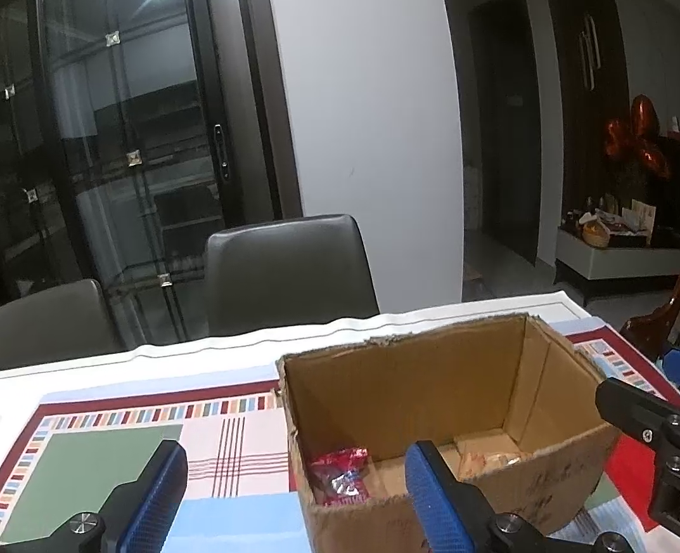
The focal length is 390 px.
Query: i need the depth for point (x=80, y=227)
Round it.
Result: about 131 cm
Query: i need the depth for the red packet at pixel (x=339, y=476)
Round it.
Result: about 30 cm
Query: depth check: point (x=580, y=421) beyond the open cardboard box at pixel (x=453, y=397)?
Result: no
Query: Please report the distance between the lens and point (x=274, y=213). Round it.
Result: about 139 cm
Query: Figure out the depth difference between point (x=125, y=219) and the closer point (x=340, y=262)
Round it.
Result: about 46 cm
